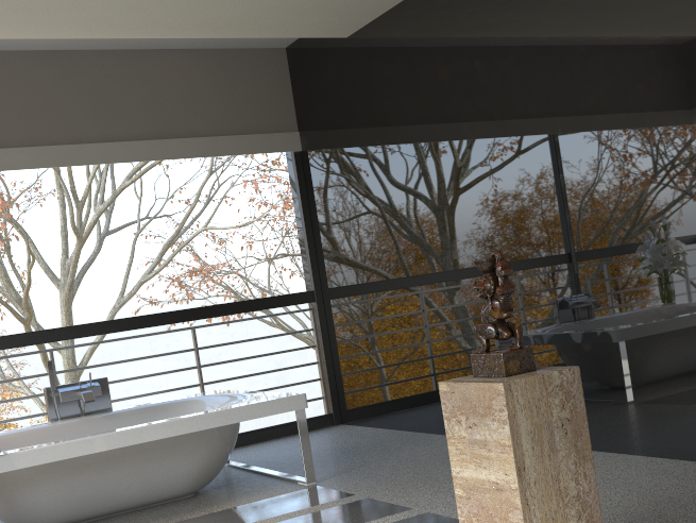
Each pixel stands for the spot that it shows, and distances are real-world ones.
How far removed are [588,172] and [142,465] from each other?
9.08ft

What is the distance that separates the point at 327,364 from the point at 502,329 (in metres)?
4.62

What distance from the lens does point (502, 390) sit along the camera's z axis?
2.66 metres

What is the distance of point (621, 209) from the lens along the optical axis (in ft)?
15.1

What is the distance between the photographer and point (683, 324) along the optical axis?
14.2 feet

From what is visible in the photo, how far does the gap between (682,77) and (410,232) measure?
2.37m

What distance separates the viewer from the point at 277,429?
7.15 meters

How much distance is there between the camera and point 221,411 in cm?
495

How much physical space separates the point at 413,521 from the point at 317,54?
4069 millimetres

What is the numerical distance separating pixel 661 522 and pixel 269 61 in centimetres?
501

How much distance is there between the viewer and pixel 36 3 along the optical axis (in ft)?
16.6

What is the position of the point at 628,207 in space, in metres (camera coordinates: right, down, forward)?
(1.35, -0.26, 4.55)

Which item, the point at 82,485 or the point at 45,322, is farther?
the point at 45,322

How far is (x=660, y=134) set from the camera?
4339mm

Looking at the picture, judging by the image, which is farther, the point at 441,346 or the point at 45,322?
the point at 45,322

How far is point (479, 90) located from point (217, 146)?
7.92ft

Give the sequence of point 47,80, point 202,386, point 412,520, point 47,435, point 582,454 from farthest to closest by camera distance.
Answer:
point 202,386 → point 47,80 → point 47,435 → point 412,520 → point 582,454

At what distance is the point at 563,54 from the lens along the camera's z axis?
483 cm

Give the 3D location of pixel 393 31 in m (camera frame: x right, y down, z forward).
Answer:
(0.29, -1.48, 6.14)

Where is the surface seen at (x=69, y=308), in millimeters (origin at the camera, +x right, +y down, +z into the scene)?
(-5746, 978, 19361)

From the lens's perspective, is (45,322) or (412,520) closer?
(412,520)

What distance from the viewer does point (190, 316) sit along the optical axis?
692 centimetres

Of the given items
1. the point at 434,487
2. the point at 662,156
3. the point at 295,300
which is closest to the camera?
the point at 662,156
